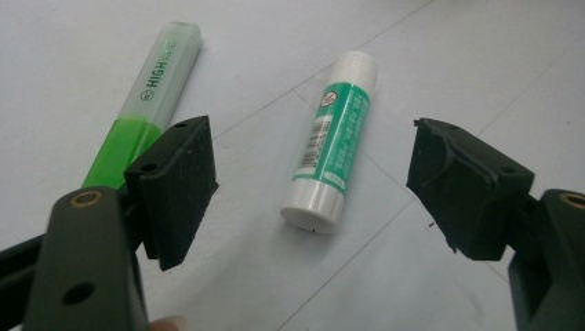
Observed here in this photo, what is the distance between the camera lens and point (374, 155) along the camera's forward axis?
0.517 feet

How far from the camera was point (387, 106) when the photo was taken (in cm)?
17.3

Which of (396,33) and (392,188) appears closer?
(392,188)

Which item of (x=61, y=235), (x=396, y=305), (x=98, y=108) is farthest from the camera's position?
(x=98, y=108)

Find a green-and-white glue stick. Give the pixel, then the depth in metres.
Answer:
[331, 148], 0.131 metres

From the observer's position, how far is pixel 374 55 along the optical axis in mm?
194

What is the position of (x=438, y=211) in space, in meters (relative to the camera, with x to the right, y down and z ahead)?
(0.044, 0.014, 0.091)

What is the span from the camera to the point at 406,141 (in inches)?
6.38

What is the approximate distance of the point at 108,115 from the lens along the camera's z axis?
169mm

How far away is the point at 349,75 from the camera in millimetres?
152

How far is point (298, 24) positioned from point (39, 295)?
204 mm

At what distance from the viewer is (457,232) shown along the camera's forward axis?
83mm

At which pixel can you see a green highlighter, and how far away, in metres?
(148,97), 0.157 metres

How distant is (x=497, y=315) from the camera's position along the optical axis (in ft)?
0.400

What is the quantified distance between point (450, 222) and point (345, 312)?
6.1 cm

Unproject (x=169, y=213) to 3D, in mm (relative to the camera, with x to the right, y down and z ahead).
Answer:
(-33, 12, 79)

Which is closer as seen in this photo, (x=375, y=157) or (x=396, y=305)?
(x=396, y=305)

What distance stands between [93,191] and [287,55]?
148 mm

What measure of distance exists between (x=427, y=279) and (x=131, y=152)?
0.145m
